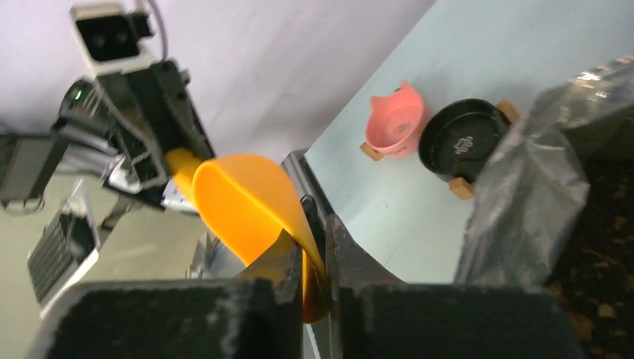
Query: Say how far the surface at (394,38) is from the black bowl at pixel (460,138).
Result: 43.0 cm
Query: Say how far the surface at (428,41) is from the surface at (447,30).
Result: 4.5 cm
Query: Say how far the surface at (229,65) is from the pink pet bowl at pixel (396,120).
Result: 40.4 cm
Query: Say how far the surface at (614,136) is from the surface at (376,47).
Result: 70.6 cm
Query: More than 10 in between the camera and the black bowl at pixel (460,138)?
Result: yes
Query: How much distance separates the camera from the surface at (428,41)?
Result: 70.4 cm
